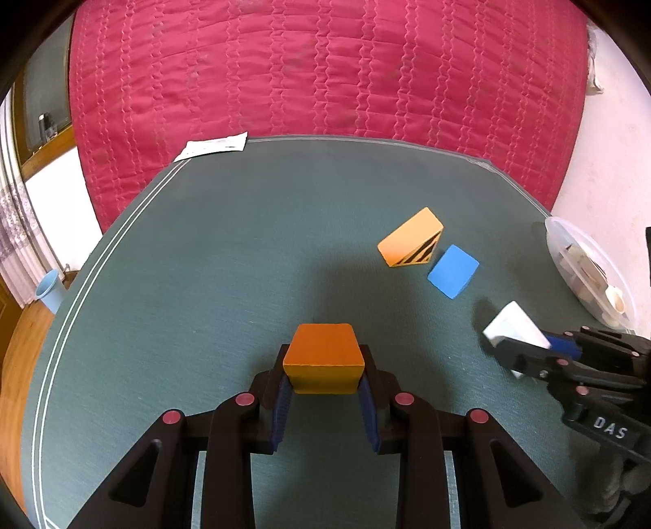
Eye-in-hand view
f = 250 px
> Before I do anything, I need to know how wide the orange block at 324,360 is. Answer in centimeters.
3.1 cm
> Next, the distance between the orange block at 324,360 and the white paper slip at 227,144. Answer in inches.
19.5 in
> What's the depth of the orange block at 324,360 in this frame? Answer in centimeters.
9.4 cm
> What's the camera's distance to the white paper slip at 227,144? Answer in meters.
0.420 m
